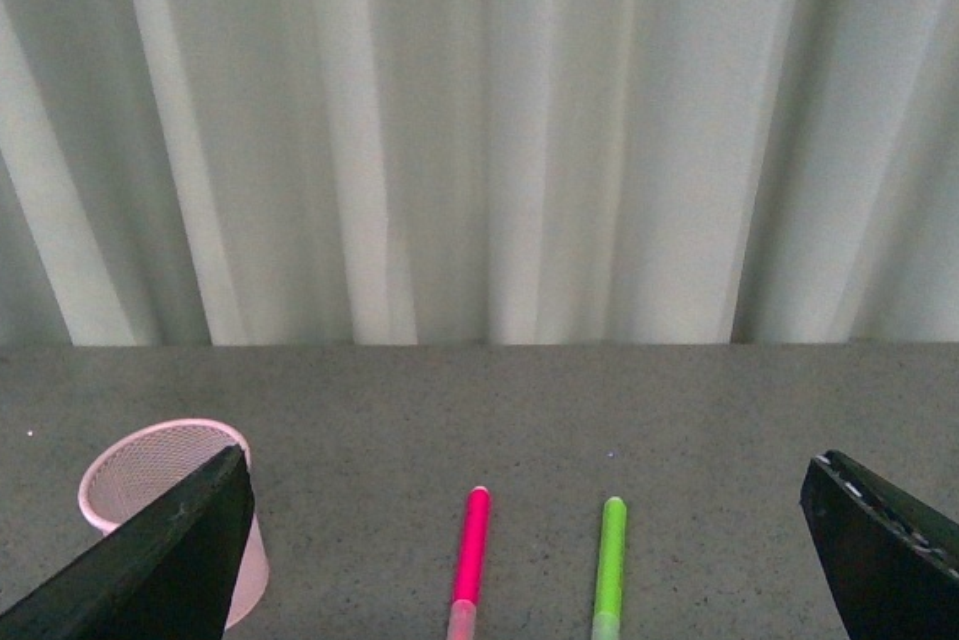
Horizontal alignment with the green pen at pixel [613, 537] requires moving which way, left or right?
=> right
How far to go forward till I'm level with the green pen at pixel [613, 537]?
=> 23.3 cm
What's the move from fingertips to the pink pen at pixel [473, 539], per gripper axis?
=> 0.0 cm to the left, 27.4 cm down, 23.1 cm forward
